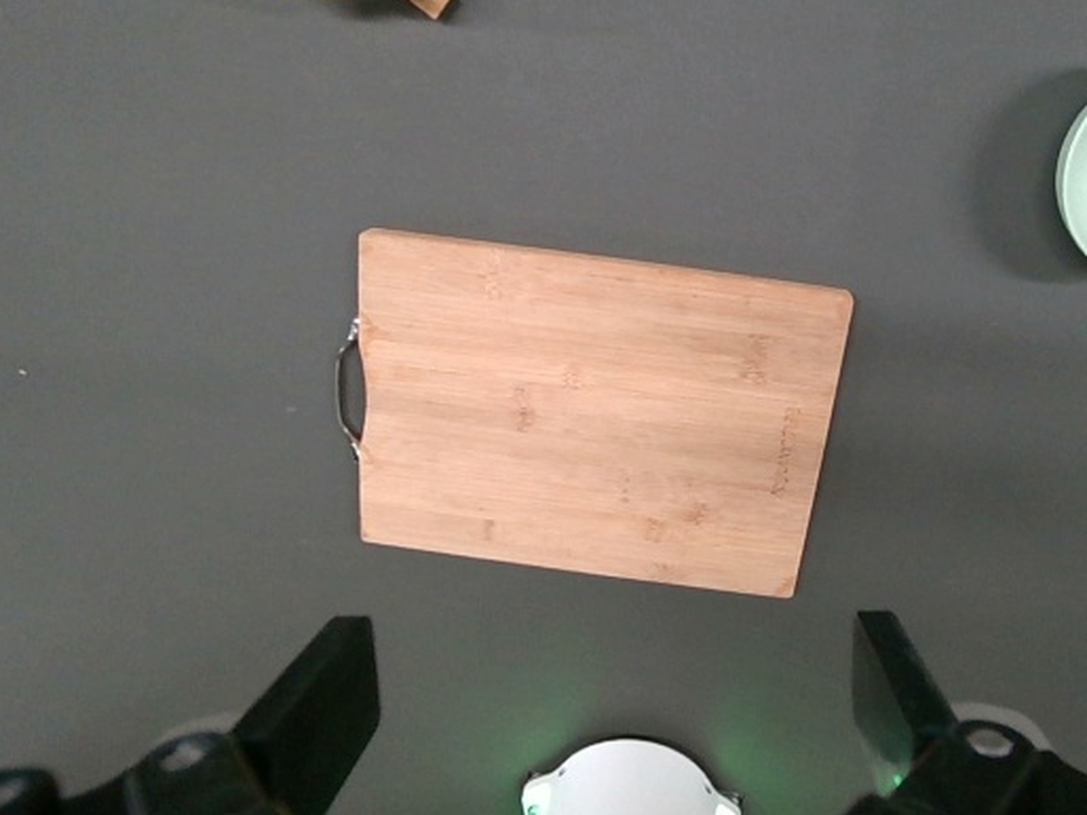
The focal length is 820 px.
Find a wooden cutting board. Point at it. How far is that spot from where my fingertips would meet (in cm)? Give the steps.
Where the fingertips would meet: at (617, 666), depth ≈ 16.4 cm
Wooden cutting board: at (581, 412), depth ≈ 57.4 cm
Forward = object depth − fingertip depth = 57.4 − 16.4 = 41.0 cm
Right of the fingertips ≈ -5.1 cm
Down from the fingertips ≈ -2.3 cm
Straight-line distance = √(forward² + right² + down²) = √(41.0² + (-5.1)² + (-2.3)²) = 41.4 cm
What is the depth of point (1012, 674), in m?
0.641
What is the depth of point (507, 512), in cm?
60.4
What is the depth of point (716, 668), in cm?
65.1
